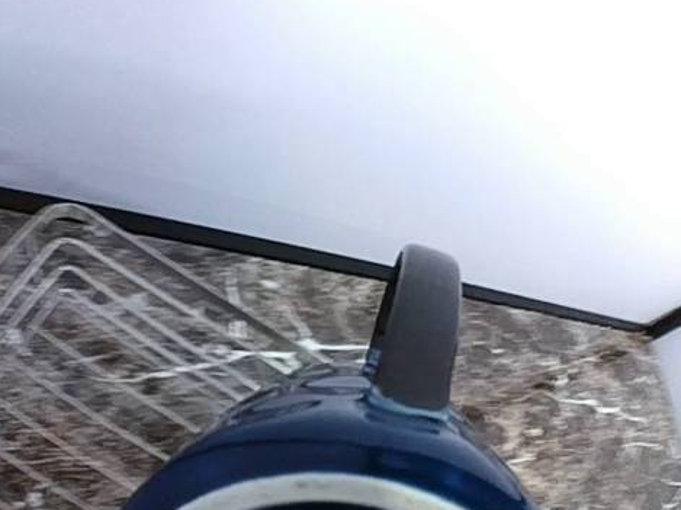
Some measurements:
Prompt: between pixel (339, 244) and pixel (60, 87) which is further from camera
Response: pixel (339, 244)

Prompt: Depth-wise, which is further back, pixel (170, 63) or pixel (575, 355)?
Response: pixel (575, 355)

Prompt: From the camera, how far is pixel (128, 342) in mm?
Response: 364

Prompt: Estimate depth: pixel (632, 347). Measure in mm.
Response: 768

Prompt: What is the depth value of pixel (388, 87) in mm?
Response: 363

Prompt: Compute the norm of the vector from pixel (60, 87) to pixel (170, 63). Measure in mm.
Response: 89

